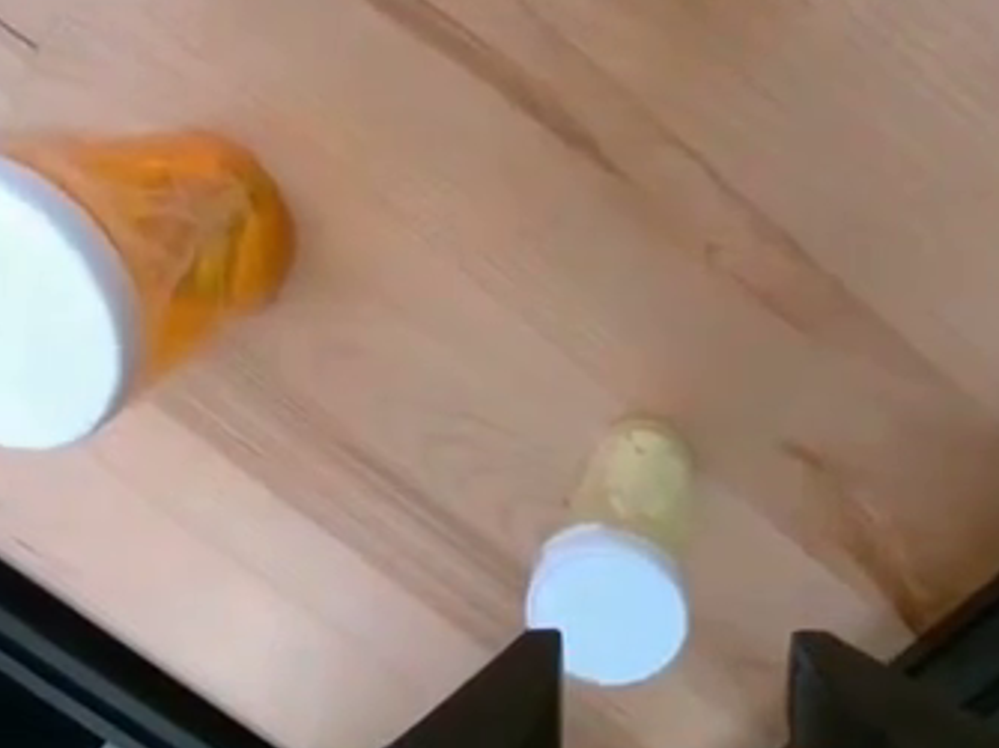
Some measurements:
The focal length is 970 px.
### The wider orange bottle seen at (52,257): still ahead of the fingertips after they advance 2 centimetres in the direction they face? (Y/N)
Y

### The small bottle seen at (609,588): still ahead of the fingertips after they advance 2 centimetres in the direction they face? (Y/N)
Y

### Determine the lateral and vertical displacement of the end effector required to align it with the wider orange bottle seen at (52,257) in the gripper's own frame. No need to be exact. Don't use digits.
Left: nine centimetres; up: four centimetres

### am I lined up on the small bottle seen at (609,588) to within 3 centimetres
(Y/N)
Y

